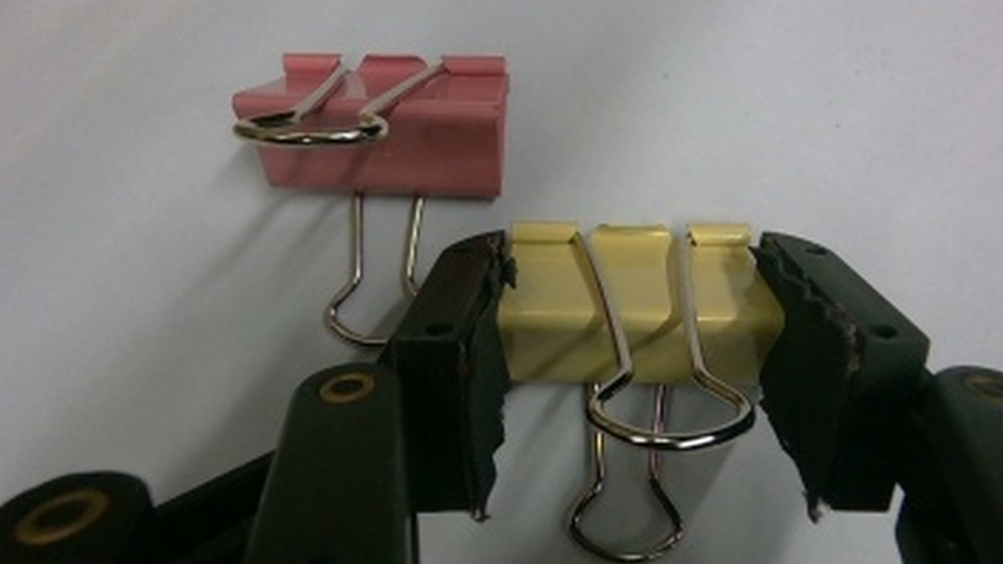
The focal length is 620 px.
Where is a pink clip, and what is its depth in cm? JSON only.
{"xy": [440, 151], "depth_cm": 10.4}
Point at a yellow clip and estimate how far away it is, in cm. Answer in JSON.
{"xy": [551, 316], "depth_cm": 8.4}
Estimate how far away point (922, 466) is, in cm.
6.6
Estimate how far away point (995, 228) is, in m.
0.119
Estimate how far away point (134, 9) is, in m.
0.124
